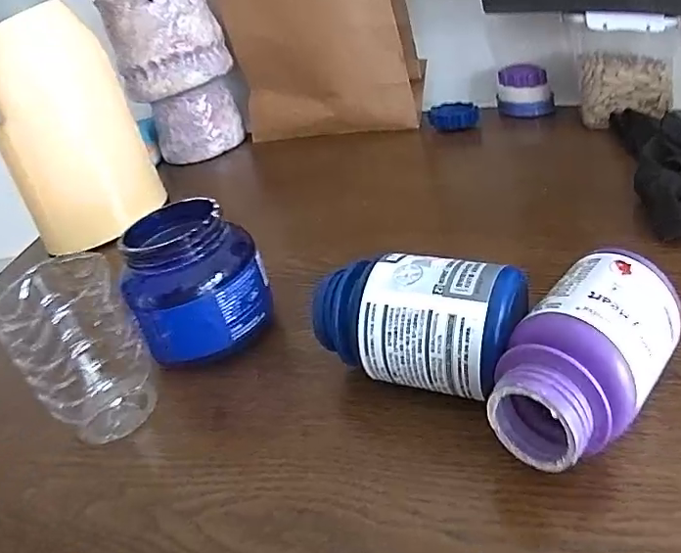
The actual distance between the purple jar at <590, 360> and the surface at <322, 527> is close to 5.2 inches.
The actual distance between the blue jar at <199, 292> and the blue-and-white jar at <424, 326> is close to 5.2 inches.
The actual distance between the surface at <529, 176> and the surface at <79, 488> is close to 16.4 inches.
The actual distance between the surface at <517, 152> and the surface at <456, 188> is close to 3.7 inches.
